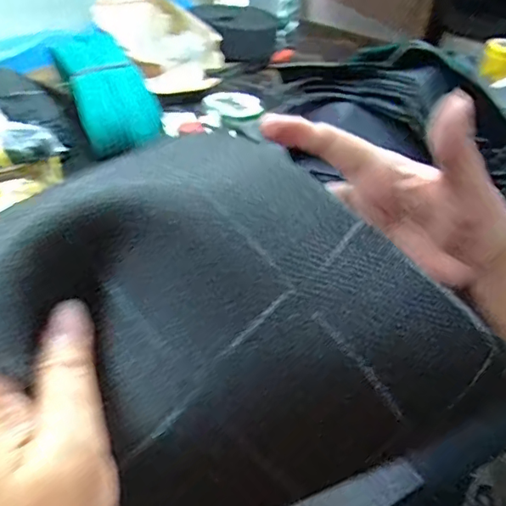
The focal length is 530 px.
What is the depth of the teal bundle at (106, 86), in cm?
88.6
